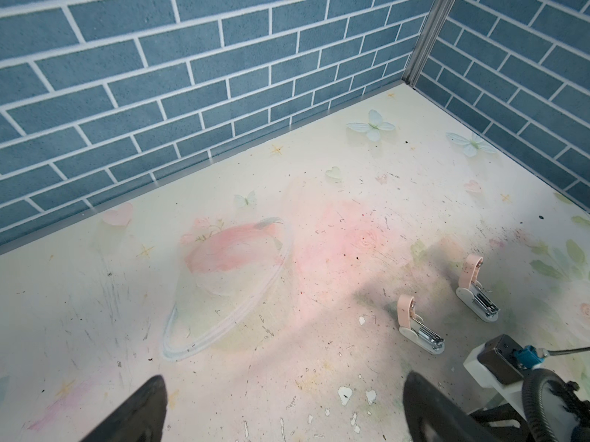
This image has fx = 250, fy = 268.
How far back from the lens is point (49, 128)? Tell me briefly.
About 13.8 inches from the camera.
Give me the range from the camera to point (45, 140). Tell me briefly.
Maybe 14.0 inches.
Please tell me the depth of point (16, 15) as seen from the camera. Tell me briefly.
Point (16, 15) sits about 10.8 inches away.
